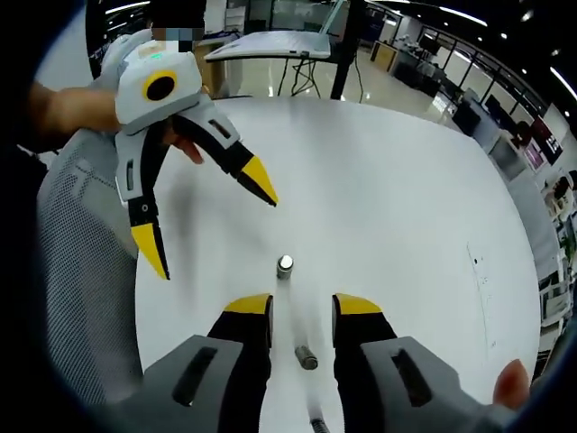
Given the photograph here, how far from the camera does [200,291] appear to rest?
0.193m

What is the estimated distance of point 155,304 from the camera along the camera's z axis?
0.566 ft

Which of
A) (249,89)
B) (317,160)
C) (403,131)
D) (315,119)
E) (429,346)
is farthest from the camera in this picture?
(249,89)

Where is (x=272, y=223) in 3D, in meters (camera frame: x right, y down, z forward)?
(-0.030, 0.012, 0.250)

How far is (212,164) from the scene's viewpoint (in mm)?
293

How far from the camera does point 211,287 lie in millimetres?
198

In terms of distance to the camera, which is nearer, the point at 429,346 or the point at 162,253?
the point at 162,253

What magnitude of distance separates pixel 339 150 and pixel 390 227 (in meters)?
0.174

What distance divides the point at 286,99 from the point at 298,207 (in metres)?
0.335

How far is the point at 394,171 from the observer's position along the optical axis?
0.335m

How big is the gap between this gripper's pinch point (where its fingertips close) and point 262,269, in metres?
0.101

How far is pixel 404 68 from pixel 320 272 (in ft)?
17.089

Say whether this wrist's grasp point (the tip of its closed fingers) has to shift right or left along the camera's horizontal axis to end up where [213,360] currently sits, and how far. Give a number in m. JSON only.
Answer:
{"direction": "left", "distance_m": 0.032}

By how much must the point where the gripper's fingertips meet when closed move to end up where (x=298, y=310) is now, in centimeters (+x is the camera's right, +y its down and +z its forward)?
(0.0, 4.7, 7.1)

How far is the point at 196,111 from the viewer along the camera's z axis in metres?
0.141

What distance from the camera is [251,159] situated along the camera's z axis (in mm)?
167

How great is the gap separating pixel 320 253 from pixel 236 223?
0.379ft

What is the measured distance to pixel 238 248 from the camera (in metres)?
0.227

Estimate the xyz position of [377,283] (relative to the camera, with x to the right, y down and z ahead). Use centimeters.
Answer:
(10.6, 9.0, 22.1)

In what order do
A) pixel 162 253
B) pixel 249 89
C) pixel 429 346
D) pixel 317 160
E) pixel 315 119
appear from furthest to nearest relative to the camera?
pixel 249 89, pixel 315 119, pixel 317 160, pixel 429 346, pixel 162 253

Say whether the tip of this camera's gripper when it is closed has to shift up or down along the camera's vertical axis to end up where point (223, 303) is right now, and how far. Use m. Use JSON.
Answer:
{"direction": "down", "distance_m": 0.040}

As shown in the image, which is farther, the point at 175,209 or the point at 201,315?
the point at 175,209

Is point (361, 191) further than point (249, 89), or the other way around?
point (249, 89)

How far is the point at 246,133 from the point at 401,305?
0.392m

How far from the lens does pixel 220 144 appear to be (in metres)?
0.154

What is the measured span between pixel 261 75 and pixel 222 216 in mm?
2920

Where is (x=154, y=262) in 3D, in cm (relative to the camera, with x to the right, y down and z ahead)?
(-11.1, 3.8, 11.7)
